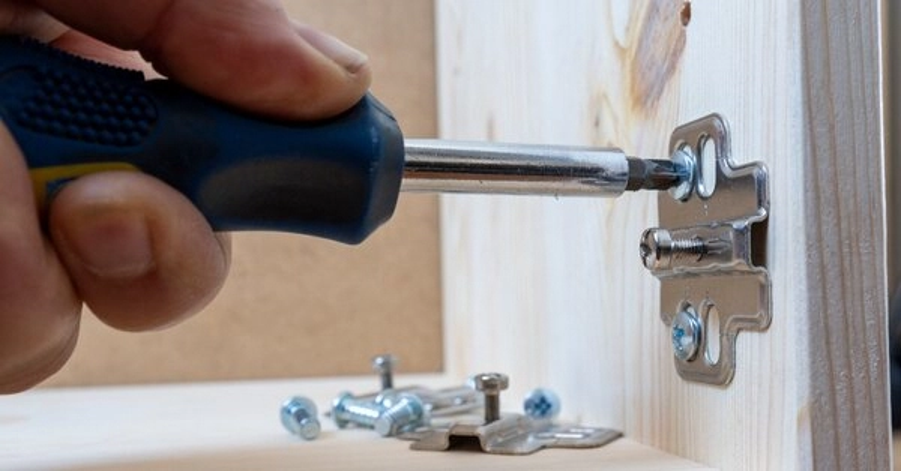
What's the z-distance of the metal shaft of screwdriver at (530,170) from the camera in millimetres?
Roughly 320 mm from the viewpoint.
When you look at this photo, can you tell me which of the two, the screw at (667,249) or the point at (614,324), is positioned farther away from the camera that took it?
My answer is the point at (614,324).
How far off is the point at (137,27) from whoever took this picture in millimetres?
The point at (137,27) sits about 269 mm away.
dist the metal shaft of screwdriver at (530,170) to the screw at (667,249) in millimetres?
It's about 33 mm.
How far does the metal hinge plate at (711,252) lie from the point of view of this shot in millimetres?
Depth: 309 mm.
